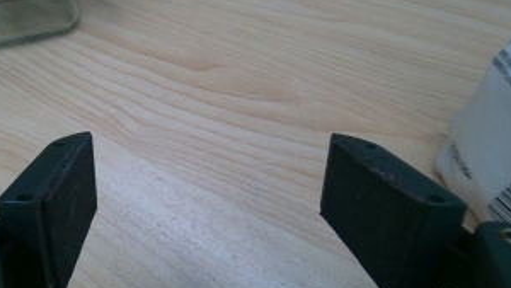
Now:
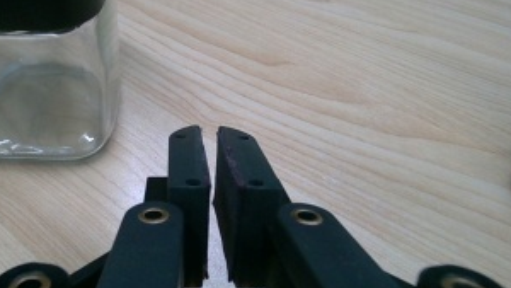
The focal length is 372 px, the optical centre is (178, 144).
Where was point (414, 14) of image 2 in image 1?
[345, 2]
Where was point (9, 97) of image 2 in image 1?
moved
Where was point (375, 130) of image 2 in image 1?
[303, 127]
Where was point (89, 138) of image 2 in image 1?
moved
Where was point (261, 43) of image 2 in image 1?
[192, 47]
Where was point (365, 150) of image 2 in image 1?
[293, 150]
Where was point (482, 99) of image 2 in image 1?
[408, 84]
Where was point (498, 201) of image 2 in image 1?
hidden
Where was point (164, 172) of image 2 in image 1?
hidden
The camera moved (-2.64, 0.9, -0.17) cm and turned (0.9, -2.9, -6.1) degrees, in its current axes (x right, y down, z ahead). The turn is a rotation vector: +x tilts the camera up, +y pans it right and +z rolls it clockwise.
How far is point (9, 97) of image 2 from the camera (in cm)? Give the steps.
In image 1: it moved, so can't triangulate
Depth ≈ 13.5 cm
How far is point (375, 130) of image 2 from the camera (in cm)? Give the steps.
In image 1: (303, 127)
Lens distortion: small
Corrected for the turn = (303, 127) rotated by (-0.9, 2.9, 6.1) degrees = (325, 147)
Parallax in x = 325 - 375 = -50 px
Pixels from centre = 325 - 178 = 147 px
Depth = (focal length × move right - pixels from centre × move ahead) / parallax = (372 × (-2.64) - 147 × (-0.17)) / (-50) = (-982.08 - (-24.99)) / (-50) = -957.09 / (-50) = 19.1 cm
